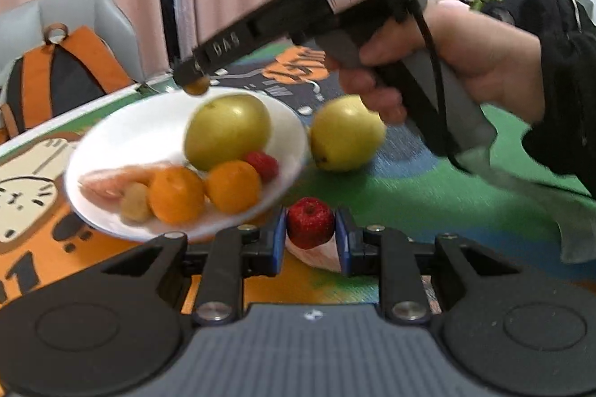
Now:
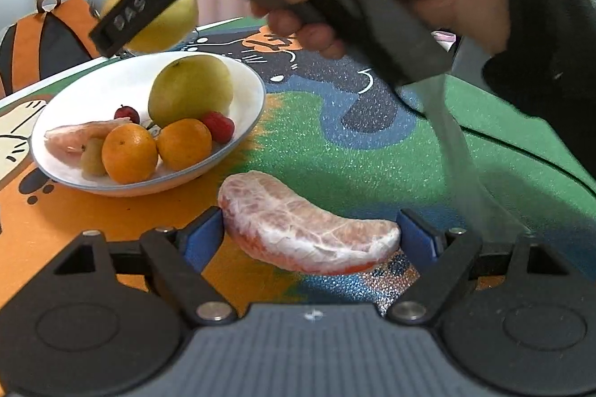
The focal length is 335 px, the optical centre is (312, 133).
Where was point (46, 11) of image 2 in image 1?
[54, 43]
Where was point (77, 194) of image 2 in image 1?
[120, 242]
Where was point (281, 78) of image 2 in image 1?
[309, 109]
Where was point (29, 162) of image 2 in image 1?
[59, 206]
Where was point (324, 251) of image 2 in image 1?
hidden
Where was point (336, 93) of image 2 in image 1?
hidden
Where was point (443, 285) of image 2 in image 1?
on the gripper
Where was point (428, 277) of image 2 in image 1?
on the gripper
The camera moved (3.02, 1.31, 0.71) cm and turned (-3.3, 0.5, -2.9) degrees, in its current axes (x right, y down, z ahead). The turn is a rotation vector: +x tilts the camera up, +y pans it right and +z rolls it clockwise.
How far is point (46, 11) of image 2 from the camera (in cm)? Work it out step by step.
In image 1: (54, 43)
Lens distortion: too large to triangulate
Depth by eye ≈ 53.4 cm
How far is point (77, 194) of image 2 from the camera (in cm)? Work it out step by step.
In image 1: (120, 242)
Lens distortion: too large to triangulate
Depth by eye ≈ 20.6 cm
